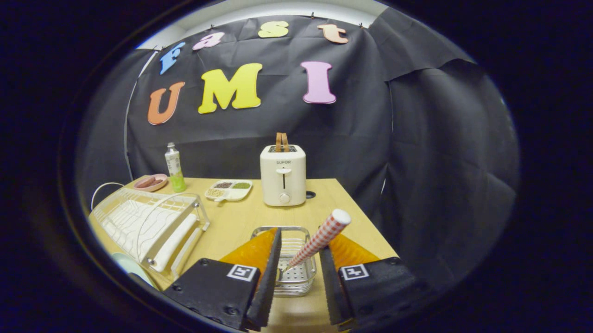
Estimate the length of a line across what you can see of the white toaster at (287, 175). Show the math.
True size ≈ 11.7 cm
Edge pixels: (261, 175), (305, 175)
Apparent size = 305 - 261 = 44 px
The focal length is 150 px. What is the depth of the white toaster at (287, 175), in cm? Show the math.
Depth = focal length × true size / apparent size = 150 × 11.7 / 44 = 39.9 cm
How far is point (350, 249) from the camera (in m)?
0.096
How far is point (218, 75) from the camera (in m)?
0.537
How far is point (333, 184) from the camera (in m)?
0.612
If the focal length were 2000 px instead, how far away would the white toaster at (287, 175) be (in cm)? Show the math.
Depth = focal length × true size / apparent size = 2000 × 11.7 / 44 = 531.8 cm
